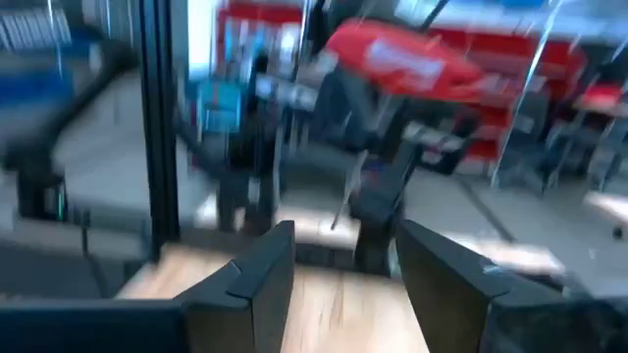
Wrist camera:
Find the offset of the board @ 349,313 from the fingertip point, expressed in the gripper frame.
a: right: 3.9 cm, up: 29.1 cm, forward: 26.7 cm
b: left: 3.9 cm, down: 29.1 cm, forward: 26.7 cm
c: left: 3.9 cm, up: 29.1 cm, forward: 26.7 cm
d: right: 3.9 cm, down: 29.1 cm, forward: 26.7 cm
d
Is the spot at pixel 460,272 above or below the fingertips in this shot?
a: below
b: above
a
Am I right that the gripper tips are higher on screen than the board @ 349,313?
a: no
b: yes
b
